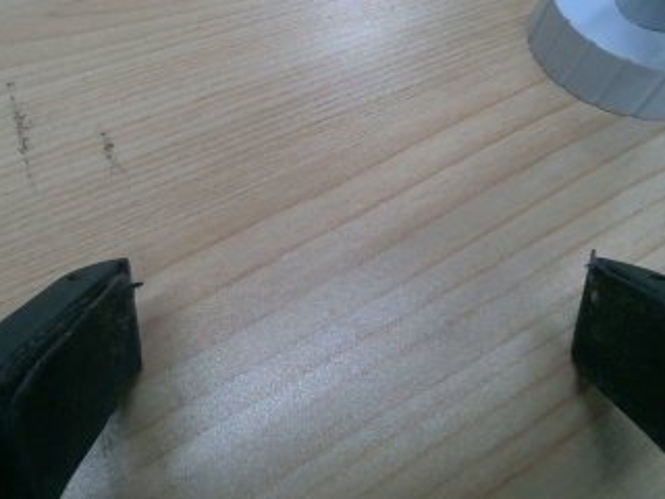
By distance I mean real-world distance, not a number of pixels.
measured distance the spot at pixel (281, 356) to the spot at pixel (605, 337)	2.4 inches.
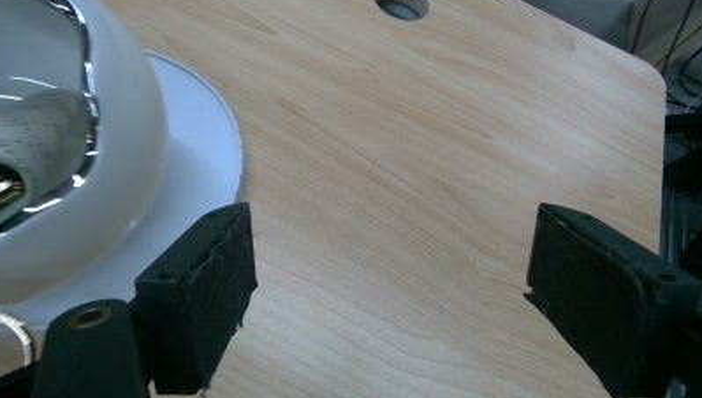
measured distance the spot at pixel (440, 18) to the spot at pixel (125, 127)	10.9 inches.
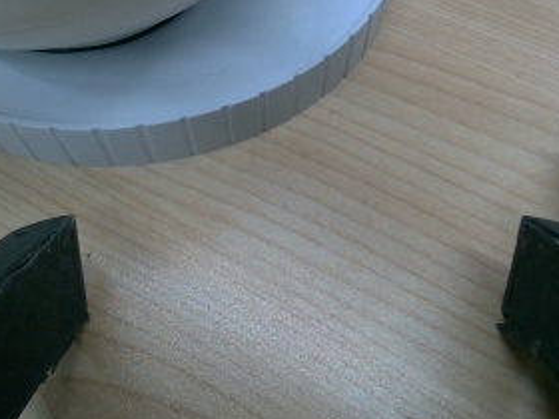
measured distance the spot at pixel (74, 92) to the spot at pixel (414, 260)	3.6 inches.
